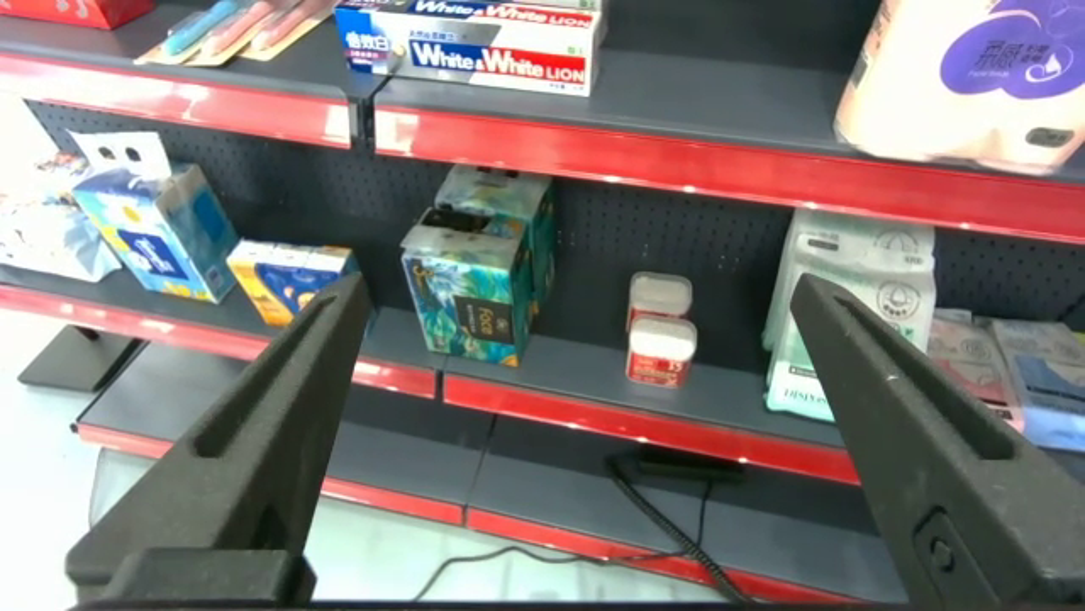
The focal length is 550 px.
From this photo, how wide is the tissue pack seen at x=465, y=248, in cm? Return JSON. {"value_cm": 14.9}
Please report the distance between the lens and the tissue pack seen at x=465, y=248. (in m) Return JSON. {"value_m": 0.623}
